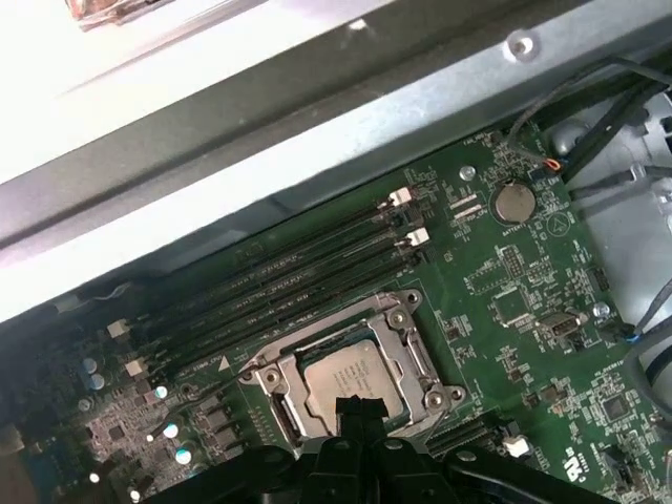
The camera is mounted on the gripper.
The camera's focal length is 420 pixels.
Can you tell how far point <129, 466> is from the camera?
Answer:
21.6 cm.
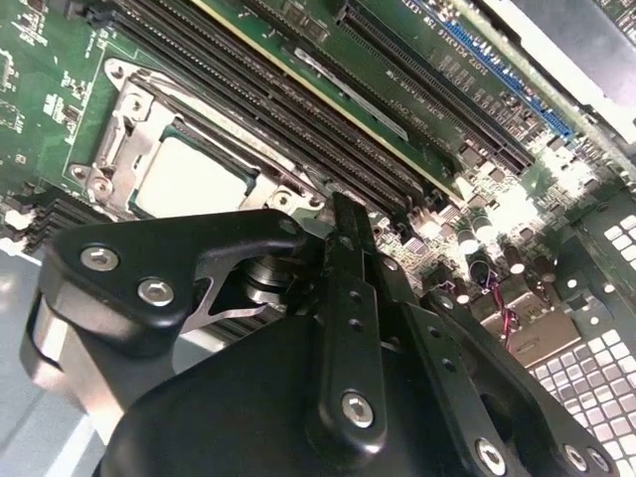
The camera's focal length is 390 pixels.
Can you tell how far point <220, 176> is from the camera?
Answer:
16.7 cm.
